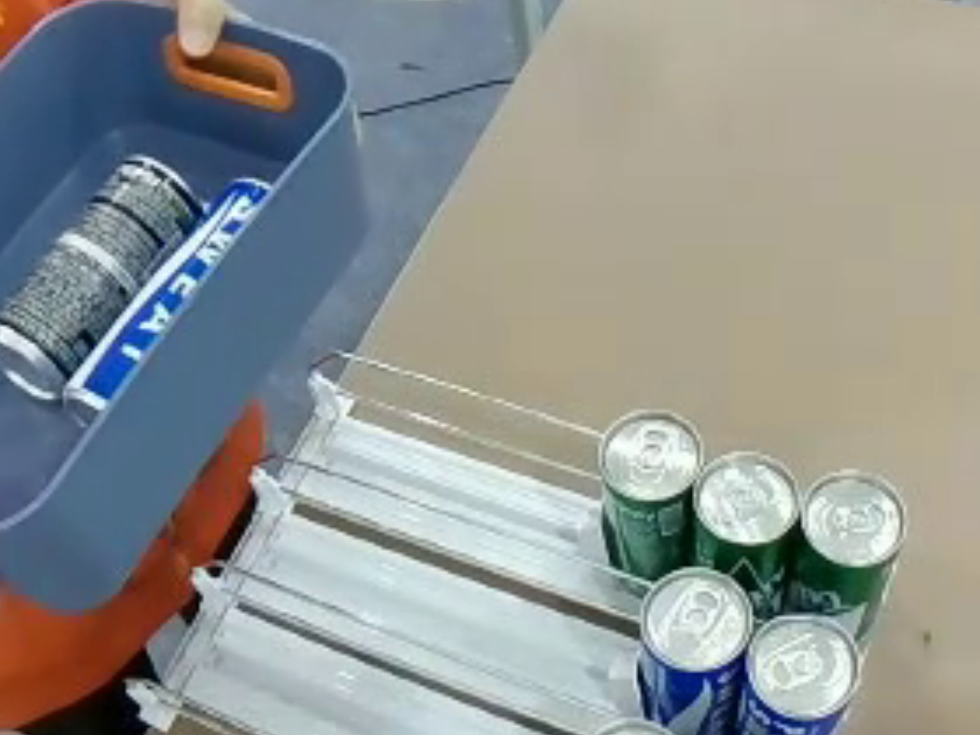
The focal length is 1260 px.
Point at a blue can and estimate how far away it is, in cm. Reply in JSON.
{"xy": [694, 621], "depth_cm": 56.9}
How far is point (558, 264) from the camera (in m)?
0.868
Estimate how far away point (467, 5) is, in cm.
242.1
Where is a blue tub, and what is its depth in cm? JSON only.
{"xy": [50, 498], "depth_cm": 45.7}
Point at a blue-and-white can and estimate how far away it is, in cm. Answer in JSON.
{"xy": [806, 663], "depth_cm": 55.6}
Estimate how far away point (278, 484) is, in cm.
77.7
